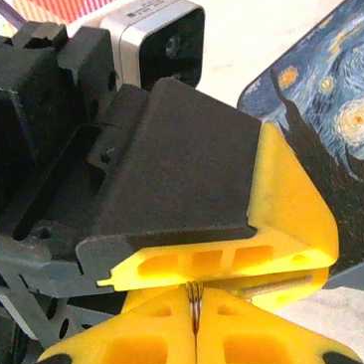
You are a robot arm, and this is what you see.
How far am I from the key at [279, 286], measured at the fingertips in cm?
3.0
